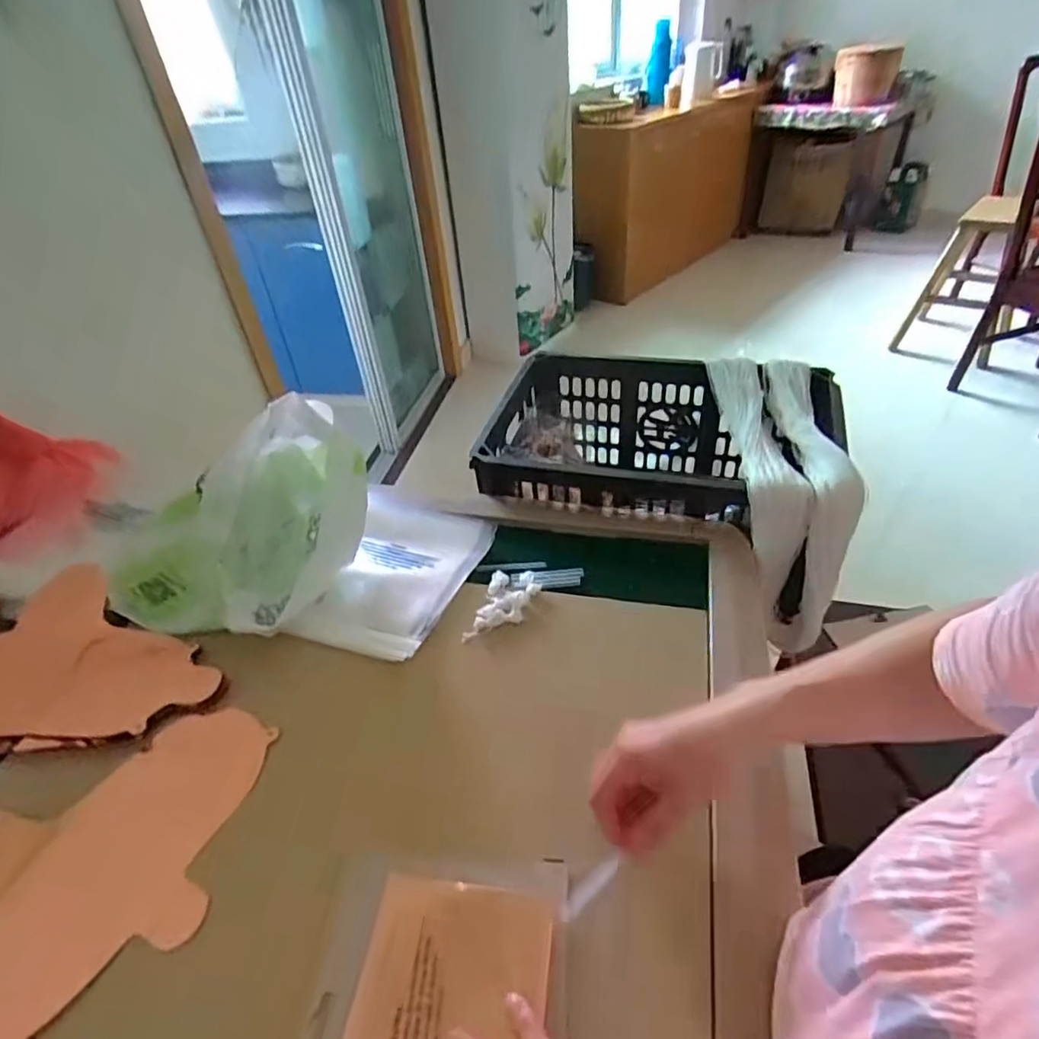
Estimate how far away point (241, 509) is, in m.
0.572
